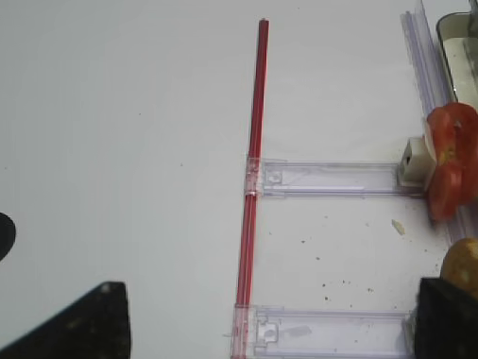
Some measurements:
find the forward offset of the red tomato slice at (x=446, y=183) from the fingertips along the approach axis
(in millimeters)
Around 220 mm to go.
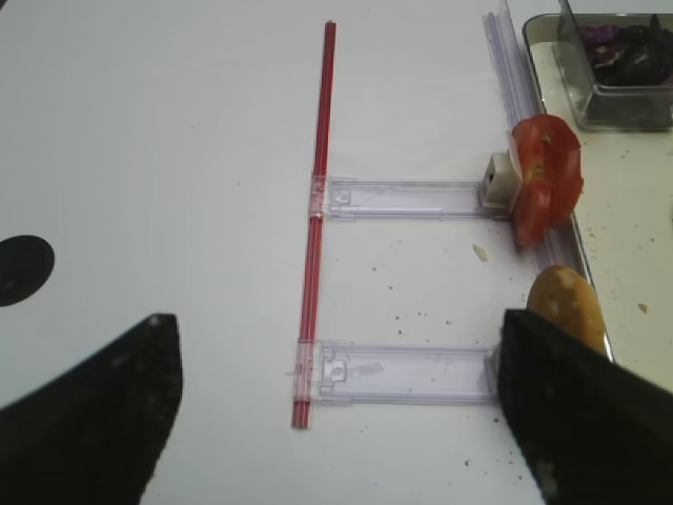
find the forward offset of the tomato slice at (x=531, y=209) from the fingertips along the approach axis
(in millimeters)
Around 222 mm to go.
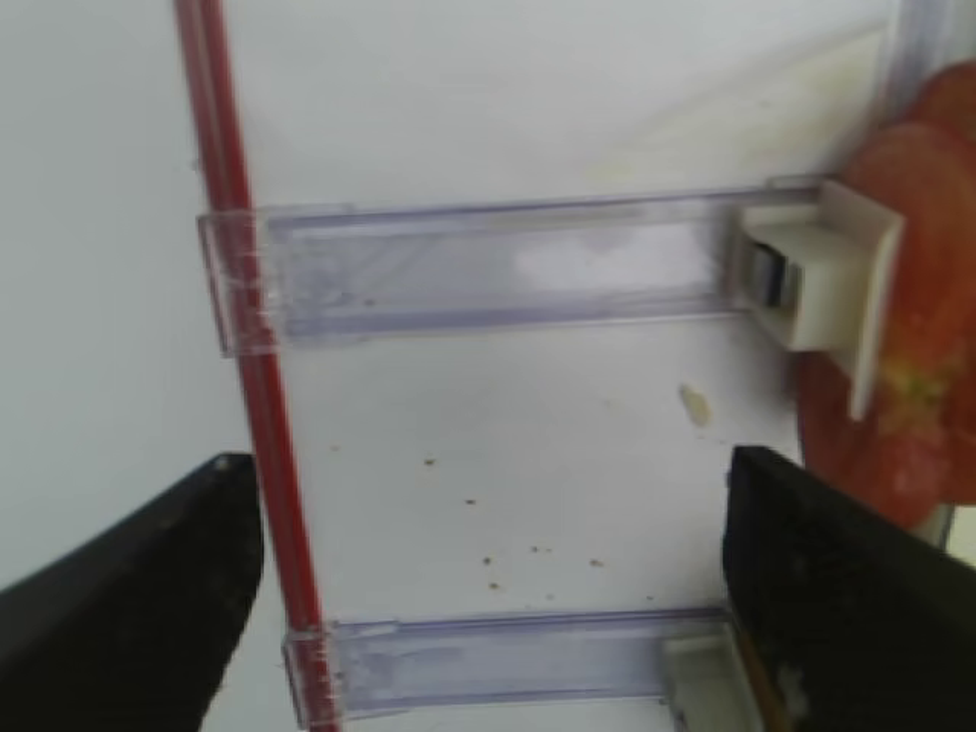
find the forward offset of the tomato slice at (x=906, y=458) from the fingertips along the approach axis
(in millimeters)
Around 34 mm to go.
